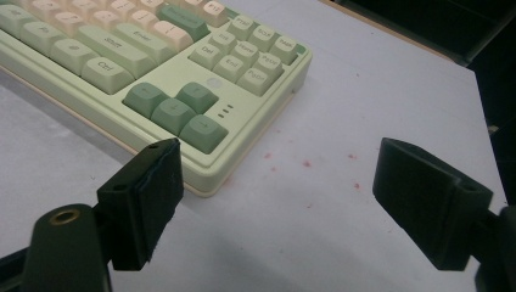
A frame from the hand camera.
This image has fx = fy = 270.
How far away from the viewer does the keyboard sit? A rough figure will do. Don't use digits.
seventeen centimetres
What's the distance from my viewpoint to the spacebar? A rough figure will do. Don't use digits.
sixteen centimetres
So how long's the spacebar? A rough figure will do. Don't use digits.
five centimetres
